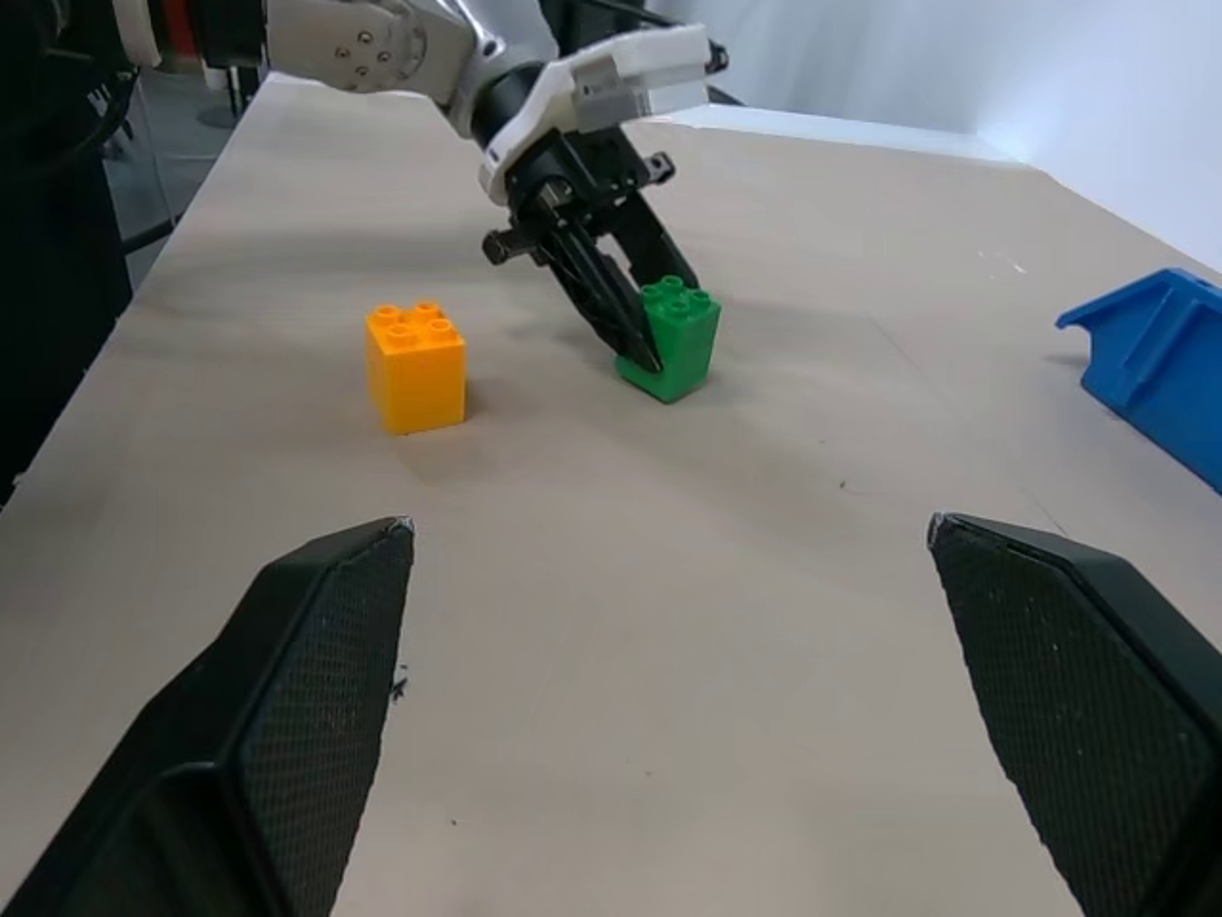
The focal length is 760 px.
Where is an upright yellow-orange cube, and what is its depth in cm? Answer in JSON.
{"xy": [415, 365], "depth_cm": 28.2}
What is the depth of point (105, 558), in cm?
22.6
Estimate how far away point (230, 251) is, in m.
0.387
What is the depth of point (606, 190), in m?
0.324
